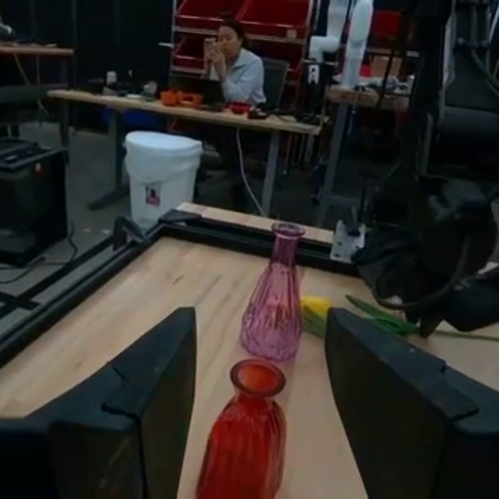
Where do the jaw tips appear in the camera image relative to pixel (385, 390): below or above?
In the camera image, the jaw tips are above pixel (385, 390).
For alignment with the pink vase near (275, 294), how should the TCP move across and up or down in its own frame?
It's 4.1 centimetres right and 15.0 centimetres down in the gripper's frame.
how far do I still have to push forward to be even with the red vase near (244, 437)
Close to 14.8 centimetres.
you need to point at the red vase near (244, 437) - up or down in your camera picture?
Down, in the camera frame.
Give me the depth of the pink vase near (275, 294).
Roughly 48.2 centimetres.
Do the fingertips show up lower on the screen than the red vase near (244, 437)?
No.
